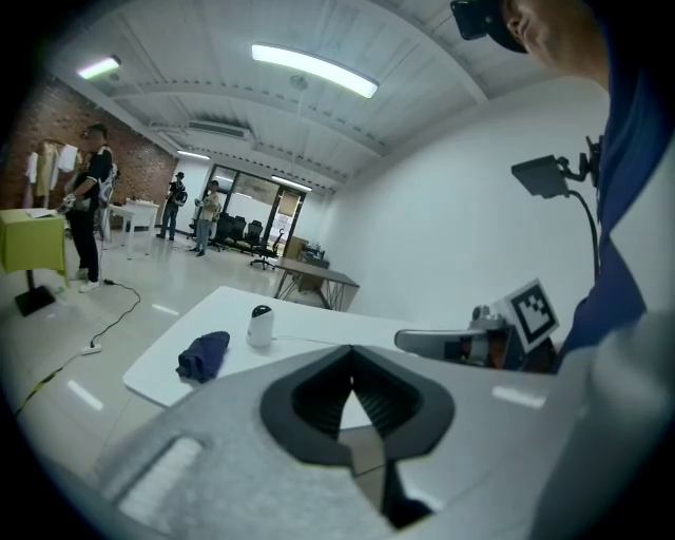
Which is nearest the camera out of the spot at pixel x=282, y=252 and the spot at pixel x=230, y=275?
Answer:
It looks like the spot at pixel x=230, y=275 is nearer.
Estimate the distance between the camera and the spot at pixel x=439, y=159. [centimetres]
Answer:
It's roughly 119 centimeters from the lens.
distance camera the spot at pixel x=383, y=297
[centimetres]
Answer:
That's 145 centimeters.
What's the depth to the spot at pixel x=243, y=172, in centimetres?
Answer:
382 centimeters.
